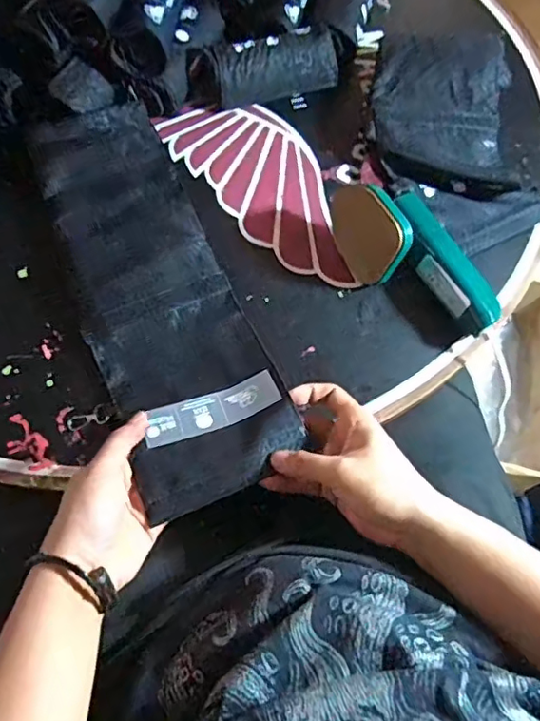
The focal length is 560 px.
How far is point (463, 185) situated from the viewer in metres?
0.614

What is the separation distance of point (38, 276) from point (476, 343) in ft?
1.407

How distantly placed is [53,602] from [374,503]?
0.721ft

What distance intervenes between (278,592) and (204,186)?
425mm

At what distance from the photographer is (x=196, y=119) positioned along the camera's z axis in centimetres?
65.3

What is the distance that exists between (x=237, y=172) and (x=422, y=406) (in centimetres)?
32.6

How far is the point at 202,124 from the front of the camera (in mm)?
651

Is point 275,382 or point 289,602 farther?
point 275,382

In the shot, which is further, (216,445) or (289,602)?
(216,445)

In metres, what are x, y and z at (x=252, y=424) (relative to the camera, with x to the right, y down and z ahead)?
(-0.014, 0.053, 0.459)

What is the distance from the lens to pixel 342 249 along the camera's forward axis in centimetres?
57.9

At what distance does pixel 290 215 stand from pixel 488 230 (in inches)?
8.21

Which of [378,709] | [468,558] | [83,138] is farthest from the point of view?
[83,138]

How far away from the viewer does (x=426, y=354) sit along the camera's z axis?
53.5cm

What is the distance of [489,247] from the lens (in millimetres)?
585

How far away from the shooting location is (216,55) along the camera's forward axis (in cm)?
62.4

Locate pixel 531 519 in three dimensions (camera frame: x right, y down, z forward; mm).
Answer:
(425, 259, 911)

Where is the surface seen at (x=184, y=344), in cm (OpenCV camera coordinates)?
(-7.8, -1.4, 51.4)

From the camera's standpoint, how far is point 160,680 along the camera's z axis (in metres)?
0.357

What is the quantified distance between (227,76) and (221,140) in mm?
67

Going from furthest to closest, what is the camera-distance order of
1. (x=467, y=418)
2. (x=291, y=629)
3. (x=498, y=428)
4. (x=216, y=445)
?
(x=498, y=428) → (x=467, y=418) → (x=216, y=445) → (x=291, y=629)

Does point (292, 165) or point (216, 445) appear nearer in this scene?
point (216, 445)

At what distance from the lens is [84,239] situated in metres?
0.562
